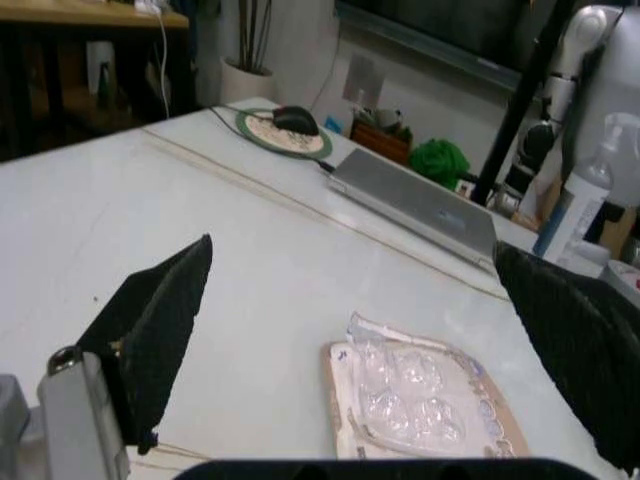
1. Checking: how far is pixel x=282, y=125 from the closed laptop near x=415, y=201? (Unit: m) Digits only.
0.320
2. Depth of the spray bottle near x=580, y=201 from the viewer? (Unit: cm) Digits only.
51.8
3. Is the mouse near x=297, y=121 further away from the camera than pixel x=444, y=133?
no
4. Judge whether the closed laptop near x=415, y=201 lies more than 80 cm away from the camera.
no
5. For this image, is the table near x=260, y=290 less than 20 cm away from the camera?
no
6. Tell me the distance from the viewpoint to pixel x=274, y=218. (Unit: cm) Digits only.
47.2
